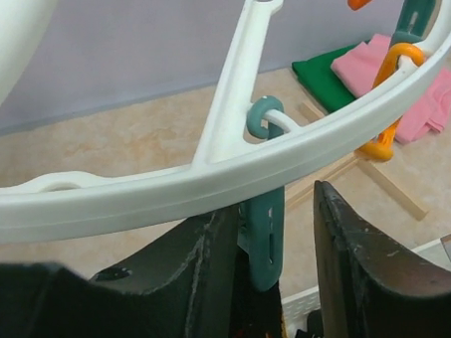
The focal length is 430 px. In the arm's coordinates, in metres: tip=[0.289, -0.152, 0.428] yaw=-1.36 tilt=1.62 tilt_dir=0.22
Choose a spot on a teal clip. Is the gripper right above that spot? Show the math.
Teal clip: at (260, 224)
Going straight down, the gripper lands at: (274, 191)
Error right in the picture ≈ -0.006 m
Error up in the picture ≈ -0.023 m
Picture right, in the arm's axes = (cos(yaw), sin(yaw)) = (cos(-1.36), sin(-1.36)) = (0.209, -0.978)
Picture up, in the arm's axes = (-sin(yaw), cos(yaw)) = (0.978, 0.209)
Move = error right × picture right + error up × picture up = -0.006 × (0.209, -0.978) + (-0.023) × (0.978, 0.209) = (-0.024, 0.001) m
Goal = tip + move = (0.289, -0.152) + (-0.024, 0.001) = (0.265, -0.151) m
Length of the move = √((-0.024)² + 0.001²) = 0.024 m
Lined up (within 0.02 m)? 0.024 ≥ 0.02, so no
